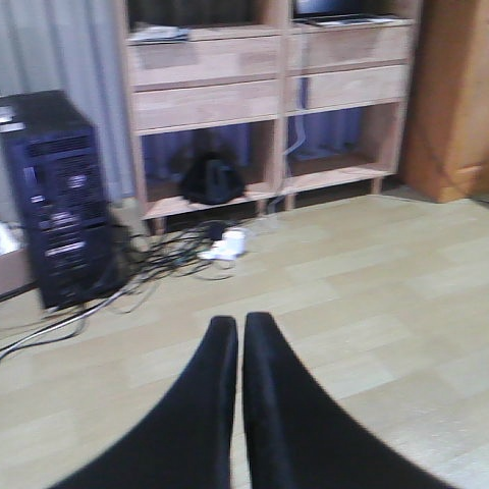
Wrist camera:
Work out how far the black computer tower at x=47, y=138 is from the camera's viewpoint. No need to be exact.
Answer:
~1.39 metres
